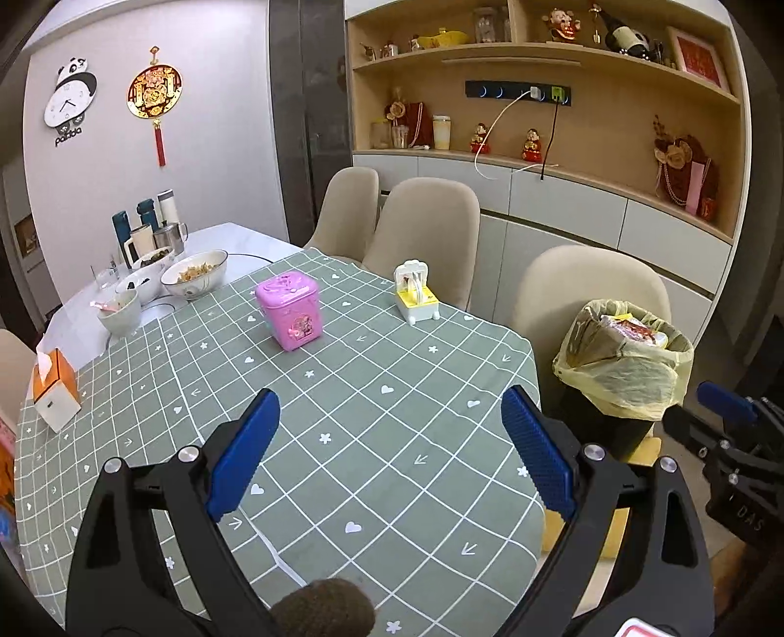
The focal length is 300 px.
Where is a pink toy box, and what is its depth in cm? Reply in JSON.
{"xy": [289, 309], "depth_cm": 38.8}
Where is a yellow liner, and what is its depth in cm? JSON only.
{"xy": [633, 372], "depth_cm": 28.7}
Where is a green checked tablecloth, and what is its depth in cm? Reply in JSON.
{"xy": [342, 416], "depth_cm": 33.4}
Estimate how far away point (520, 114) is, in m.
0.984
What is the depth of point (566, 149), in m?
0.934
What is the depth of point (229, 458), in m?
0.070
